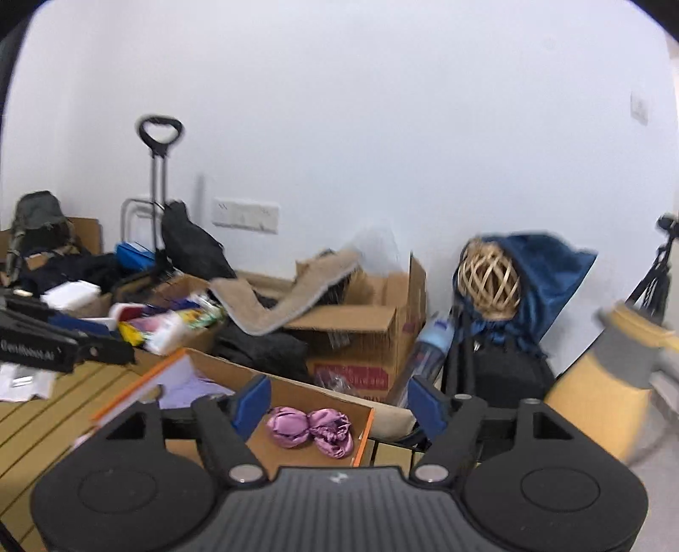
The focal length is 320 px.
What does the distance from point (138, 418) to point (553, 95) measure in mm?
1103

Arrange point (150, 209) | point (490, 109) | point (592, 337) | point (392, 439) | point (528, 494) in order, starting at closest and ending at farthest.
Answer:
point (528, 494), point (392, 439), point (490, 109), point (592, 337), point (150, 209)

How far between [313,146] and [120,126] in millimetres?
933

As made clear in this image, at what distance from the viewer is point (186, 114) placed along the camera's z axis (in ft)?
2.950

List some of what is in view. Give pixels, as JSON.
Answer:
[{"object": "tripod", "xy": [657, 271]}, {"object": "yellow jug", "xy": [611, 377]}]

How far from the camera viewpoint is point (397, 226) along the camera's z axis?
889mm

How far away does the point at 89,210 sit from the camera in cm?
114.0

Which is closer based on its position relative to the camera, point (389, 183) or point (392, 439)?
point (392, 439)

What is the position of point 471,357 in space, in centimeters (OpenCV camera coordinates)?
(24.4, 9.4, 54.7)

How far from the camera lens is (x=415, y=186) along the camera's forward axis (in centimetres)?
83.5

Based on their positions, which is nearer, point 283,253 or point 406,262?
point 406,262

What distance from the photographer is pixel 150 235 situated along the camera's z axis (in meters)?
1.110

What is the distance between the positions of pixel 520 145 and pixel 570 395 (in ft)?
2.520

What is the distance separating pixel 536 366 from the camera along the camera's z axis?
621mm

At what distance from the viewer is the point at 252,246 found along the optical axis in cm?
102.4

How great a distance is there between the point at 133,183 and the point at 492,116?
134.6cm

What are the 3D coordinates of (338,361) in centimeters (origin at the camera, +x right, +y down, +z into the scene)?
(-0.5, 10.8, 62.3)

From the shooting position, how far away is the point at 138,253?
104.8 cm
